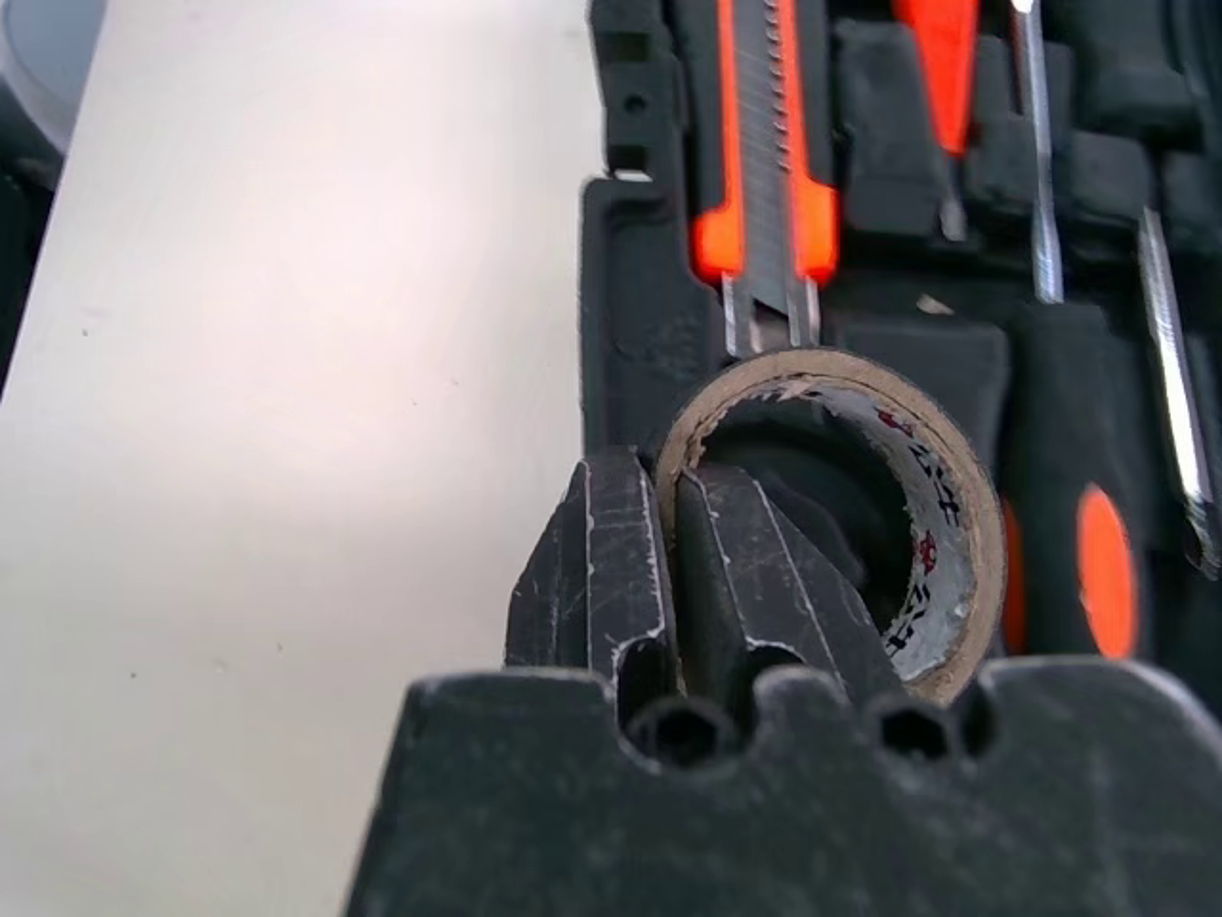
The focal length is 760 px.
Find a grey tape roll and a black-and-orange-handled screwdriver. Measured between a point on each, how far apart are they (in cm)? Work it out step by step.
Grey tape roll: at (940, 635), depth ≈ 11.4 cm
Black-and-orange-handled screwdriver: at (757, 56), depth ≈ 15.5 cm
Gap in the image plane ≈ 11.1 cm
Depth gap = 15.5 − 11.4 = 4.1 cm
Total distance = √(gap in the image plane² + depth gap²) = √(11.1² + 4.1²) = 11.8 cm
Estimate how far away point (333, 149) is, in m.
0.17
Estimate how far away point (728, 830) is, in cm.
4.8
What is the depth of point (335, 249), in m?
0.17
